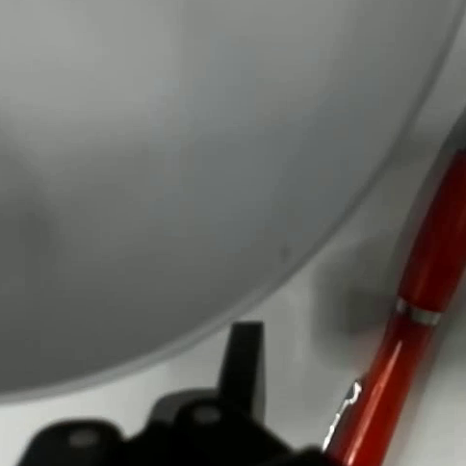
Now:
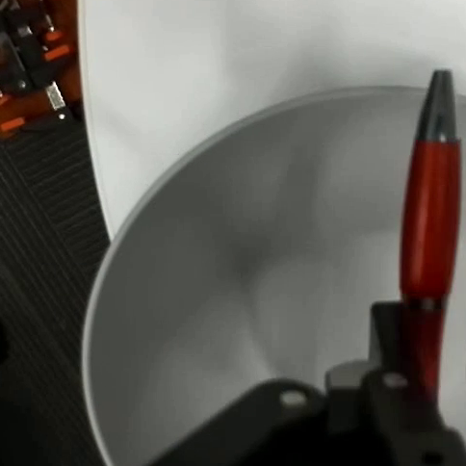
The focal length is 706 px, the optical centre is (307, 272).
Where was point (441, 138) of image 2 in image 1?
moved
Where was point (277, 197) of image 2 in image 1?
out of view
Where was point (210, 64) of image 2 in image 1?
out of view
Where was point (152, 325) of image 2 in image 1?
out of view
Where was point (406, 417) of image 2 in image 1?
on the gripper
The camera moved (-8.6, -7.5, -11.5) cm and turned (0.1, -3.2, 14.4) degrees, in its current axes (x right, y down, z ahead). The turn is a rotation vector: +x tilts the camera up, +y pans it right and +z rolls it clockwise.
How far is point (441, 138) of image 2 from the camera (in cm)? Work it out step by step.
Match in image 1: it moved, so can't triangulate
Depth ≈ 16.6 cm
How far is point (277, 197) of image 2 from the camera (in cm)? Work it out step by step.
Match in image 1: out of view, so can't triangulate
Depth ≈ 23.8 cm
